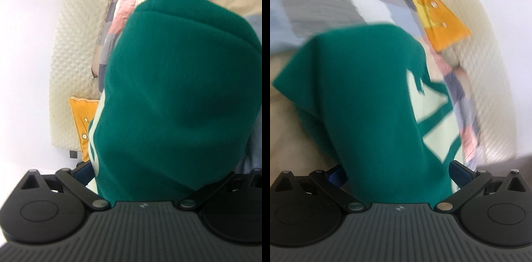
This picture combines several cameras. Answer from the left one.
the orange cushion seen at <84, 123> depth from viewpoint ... 110.2 cm
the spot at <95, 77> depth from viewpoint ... 104.5 cm
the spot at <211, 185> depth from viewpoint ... 6.8 cm
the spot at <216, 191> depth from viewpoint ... 6.2 cm
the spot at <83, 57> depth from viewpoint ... 95.6 cm
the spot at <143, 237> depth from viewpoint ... 4.2 cm
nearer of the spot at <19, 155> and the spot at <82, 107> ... The spot at <82, 107>
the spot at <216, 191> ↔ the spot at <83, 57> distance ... 112.6 cm
